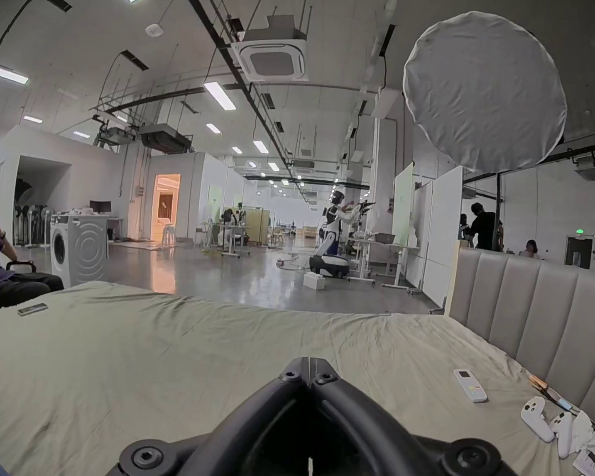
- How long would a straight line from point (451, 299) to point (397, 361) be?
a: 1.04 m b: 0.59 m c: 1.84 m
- b
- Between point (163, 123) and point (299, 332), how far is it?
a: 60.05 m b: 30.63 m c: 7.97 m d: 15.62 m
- c
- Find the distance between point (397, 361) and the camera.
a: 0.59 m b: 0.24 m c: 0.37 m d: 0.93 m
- a
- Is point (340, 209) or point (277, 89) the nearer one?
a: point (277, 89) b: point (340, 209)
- b
